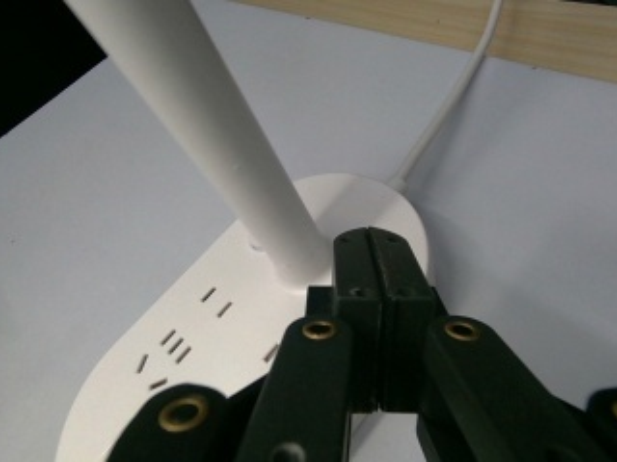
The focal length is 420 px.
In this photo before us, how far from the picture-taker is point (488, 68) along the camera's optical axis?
0.812 ft

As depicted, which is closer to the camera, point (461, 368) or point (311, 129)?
point (461, 368)

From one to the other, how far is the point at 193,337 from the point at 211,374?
1.9 centimetres

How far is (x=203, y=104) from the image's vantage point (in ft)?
0.344

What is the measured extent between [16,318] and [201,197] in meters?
0.140

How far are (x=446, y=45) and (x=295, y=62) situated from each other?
11.2cm

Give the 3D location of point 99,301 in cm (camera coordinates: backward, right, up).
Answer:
(-25.4, -12.5, -4.2)

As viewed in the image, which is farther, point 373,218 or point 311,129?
point 311,129

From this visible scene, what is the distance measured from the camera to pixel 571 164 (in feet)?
0.635

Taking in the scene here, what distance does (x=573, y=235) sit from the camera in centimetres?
17.5

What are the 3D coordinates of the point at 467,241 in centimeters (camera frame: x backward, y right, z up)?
(-19.2, 7.4, -0.5)

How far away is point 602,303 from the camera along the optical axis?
6.19 inches

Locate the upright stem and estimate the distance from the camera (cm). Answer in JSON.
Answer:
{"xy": [213, 135], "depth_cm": 11.1}

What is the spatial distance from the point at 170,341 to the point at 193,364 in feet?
0.057

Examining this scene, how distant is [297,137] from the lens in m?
0.273

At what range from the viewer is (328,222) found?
187 millimetres

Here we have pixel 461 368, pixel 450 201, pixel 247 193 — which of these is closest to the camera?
pixel 461 368

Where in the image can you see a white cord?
[450,106]

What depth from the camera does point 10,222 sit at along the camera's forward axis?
33.5 centimetres
